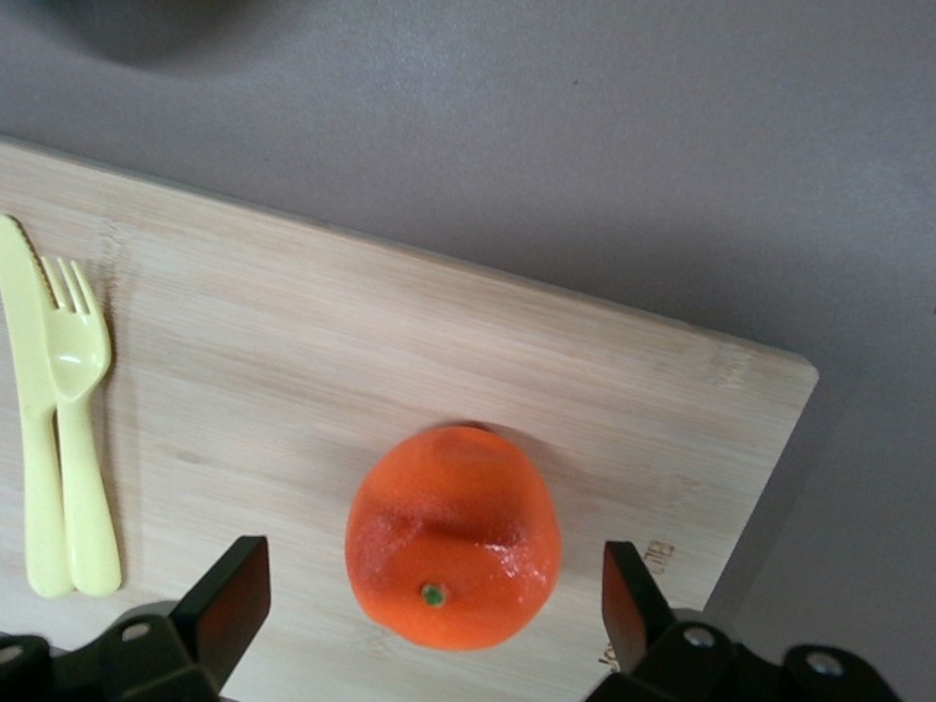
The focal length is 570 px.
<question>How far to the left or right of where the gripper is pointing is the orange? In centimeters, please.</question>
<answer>0.5 centimetres to the right.</answer>
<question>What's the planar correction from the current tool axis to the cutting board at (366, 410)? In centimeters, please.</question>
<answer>3.1 centimetres to the left and 3.6 centimetres up.</answer>
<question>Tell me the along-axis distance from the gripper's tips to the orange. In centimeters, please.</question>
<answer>~1.2 centimetres.</answer>
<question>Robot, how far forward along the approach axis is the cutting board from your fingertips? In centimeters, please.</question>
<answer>~6.1 centimetres.</answer>
